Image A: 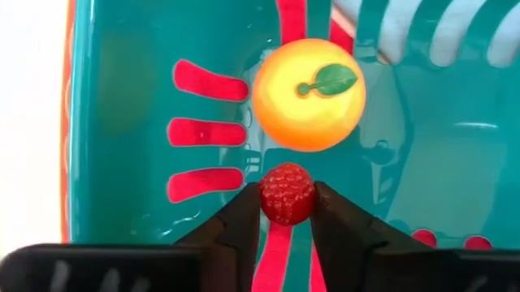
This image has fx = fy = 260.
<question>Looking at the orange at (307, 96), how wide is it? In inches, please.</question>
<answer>1.9 inches.</answer>
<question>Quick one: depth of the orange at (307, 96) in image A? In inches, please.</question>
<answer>4.2 inches.</answer>
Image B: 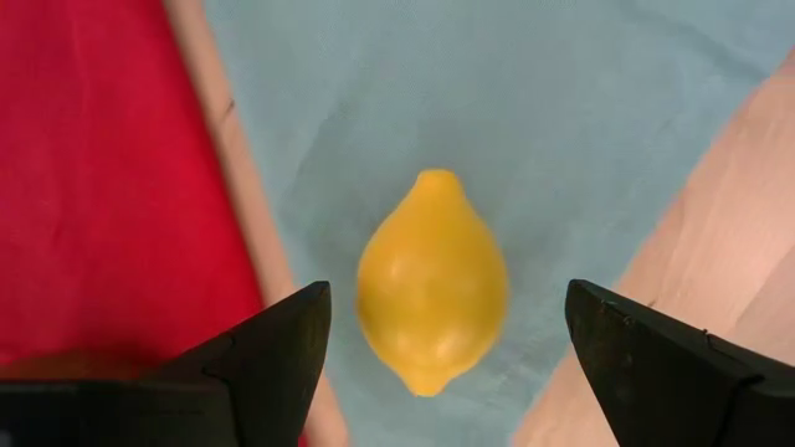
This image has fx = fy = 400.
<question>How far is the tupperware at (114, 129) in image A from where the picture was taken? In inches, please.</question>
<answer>3.6 inches.</answer>
